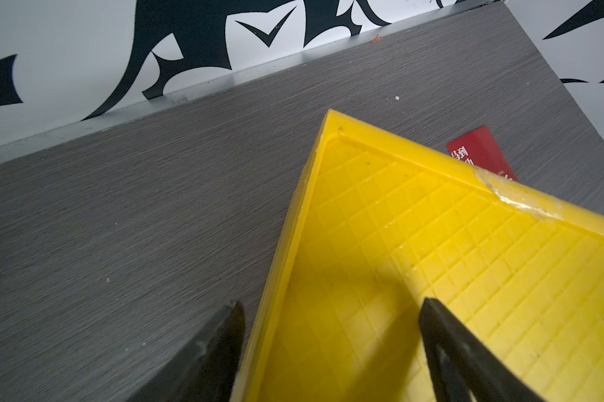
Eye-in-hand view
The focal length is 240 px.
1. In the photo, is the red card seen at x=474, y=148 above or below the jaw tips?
Above.
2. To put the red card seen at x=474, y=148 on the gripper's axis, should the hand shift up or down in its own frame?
Down.
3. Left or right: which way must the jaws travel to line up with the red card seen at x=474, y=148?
Right.
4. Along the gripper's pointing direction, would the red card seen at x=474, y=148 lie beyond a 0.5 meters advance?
No.
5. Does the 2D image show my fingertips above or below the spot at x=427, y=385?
Above.
